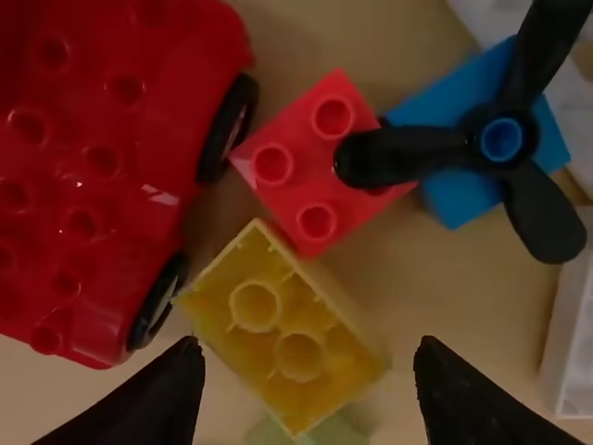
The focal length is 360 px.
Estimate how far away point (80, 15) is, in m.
0.072
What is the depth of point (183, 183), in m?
0.083
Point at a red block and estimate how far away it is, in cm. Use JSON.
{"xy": [114, 85], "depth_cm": 7.6}
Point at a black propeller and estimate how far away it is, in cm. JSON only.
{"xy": [495, 141], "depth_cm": 8.2}
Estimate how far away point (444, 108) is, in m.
0.085
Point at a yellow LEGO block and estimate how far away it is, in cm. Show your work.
Position in the image: (309, 319)
Endpoints: (217, 257), (353, 399)
Size in pixels = √((353 - 217)² + (399 - 257)²) = 197 px
True size ≈ 4.8 cm
Depth = focal length × true size / size in pixels = 360 × 4.8 / 197 = 8.8 cm
